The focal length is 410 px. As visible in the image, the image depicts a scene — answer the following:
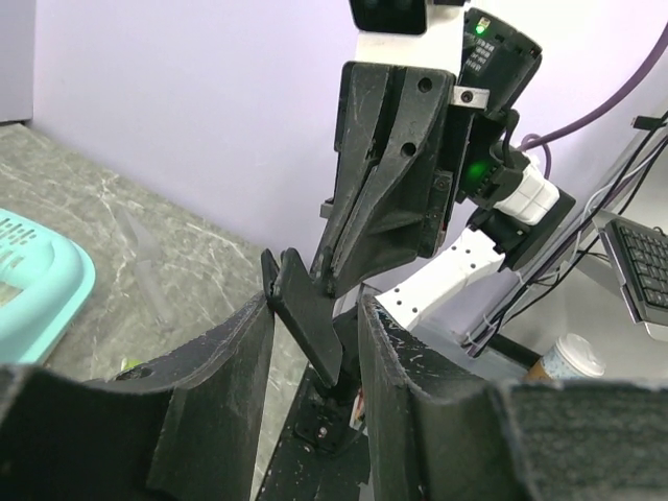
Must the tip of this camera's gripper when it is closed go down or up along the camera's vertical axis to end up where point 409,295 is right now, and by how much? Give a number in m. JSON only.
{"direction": "down", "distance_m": 0.037}

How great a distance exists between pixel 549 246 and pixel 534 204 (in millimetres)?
234

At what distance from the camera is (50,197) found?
670mm

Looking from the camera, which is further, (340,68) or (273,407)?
(340,68)

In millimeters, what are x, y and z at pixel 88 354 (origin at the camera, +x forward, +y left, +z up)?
(489, 296, -122)

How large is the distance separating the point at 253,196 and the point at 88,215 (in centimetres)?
28.8

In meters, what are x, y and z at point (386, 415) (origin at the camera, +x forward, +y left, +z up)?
(0.074, -0.010, -0.030)

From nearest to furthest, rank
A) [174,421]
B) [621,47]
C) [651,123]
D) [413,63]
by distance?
[174,421], [413,63], [651,123], [621,47]

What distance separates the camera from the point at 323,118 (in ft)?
2.32

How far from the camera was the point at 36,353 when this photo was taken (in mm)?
361

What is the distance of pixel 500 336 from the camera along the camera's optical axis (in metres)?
0.86

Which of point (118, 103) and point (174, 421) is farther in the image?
point (118, 103)

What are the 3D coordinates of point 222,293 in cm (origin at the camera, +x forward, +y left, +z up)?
(66.5, 17.9, -6.6)

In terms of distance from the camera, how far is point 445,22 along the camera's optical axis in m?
0.21

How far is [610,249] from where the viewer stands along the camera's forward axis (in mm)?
543

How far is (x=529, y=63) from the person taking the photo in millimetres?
265

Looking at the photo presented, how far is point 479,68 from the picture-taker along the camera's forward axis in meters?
0.26

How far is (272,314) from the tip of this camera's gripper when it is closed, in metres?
0.02

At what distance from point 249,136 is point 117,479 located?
753 mm

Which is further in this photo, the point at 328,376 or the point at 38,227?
the point at 38,227

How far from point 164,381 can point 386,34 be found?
0.21 meters

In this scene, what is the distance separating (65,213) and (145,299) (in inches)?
8.63

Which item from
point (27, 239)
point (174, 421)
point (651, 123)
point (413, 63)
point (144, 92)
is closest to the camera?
point (174, 421)

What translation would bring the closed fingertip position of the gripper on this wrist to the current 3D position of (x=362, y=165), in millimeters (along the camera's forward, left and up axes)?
(50, -21, 60)

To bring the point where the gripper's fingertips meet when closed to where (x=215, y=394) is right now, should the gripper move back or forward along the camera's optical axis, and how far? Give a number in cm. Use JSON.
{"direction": "back", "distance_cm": 7.3}

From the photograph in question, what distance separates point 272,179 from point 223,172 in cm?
10.1

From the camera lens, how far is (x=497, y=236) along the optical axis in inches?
21.22
